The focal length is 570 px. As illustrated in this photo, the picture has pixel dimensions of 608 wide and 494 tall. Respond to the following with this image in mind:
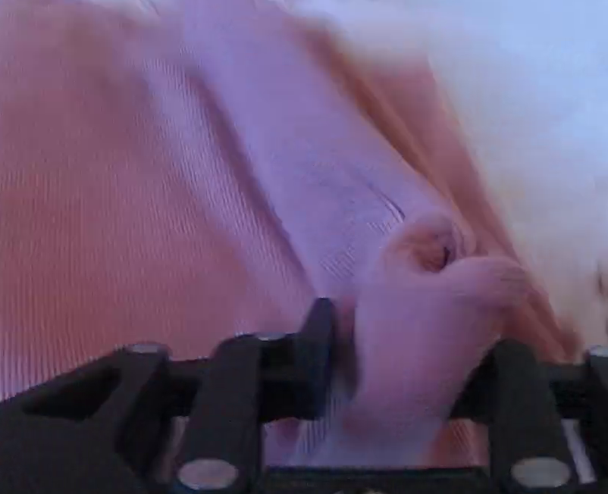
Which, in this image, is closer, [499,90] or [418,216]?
[418,216]

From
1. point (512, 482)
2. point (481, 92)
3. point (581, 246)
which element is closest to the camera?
point (512, 482)

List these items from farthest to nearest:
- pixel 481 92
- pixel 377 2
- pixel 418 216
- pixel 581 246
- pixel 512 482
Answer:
pixel 377 2, pixel 481 92, pixel 581 246, pixel 418 216, pixel 512 482

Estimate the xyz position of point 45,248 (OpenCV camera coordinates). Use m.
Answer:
(-0.089, 0.003, 0.180)

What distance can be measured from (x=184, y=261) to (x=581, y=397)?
13.2cm

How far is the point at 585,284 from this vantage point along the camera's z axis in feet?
0.706

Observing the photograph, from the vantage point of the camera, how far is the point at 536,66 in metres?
0.315

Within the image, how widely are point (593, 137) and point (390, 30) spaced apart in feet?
0.440

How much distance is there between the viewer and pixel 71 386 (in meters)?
0.087

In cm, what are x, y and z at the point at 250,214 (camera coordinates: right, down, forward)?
(-1.8, -1.1, 18.7)

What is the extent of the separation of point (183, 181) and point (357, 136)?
71 mm

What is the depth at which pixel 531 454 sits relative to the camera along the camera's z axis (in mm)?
64

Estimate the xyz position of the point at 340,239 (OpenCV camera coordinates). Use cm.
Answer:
(1.0, -0.2, 15.3)

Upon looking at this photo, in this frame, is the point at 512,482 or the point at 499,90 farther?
the point at 499,90

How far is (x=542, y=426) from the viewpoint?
7.1cm

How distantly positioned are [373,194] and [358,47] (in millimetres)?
171

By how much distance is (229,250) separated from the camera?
180 millimetres

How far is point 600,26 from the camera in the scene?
0.368m

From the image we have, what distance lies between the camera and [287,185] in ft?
0.557

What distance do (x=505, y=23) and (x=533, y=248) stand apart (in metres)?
0.196

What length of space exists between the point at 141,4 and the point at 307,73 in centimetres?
14.9

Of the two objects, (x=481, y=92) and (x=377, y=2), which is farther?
(x=377, y=2)

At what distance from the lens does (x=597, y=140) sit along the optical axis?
279mm
